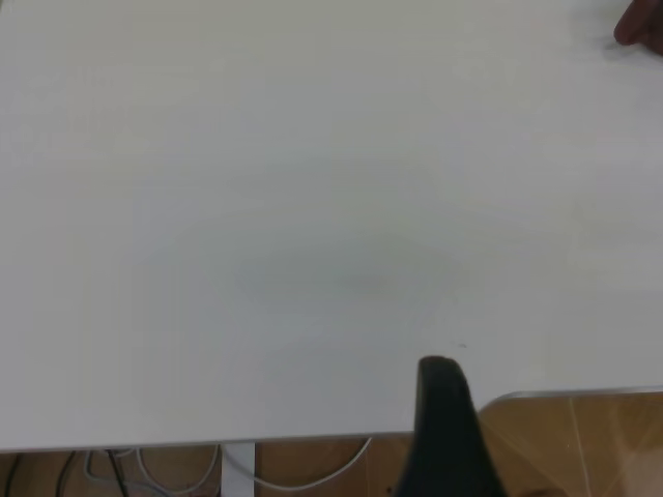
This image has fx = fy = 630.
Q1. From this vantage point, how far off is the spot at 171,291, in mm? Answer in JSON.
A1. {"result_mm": 494}

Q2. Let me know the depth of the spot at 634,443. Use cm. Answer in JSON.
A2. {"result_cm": 119.8}

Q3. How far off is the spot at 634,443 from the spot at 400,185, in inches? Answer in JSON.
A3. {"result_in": 36.7}

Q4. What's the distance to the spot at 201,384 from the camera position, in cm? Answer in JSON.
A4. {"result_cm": 46.5}

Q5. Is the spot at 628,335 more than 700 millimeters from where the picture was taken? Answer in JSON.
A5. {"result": false}

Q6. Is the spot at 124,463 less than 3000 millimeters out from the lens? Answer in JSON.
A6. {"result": true}

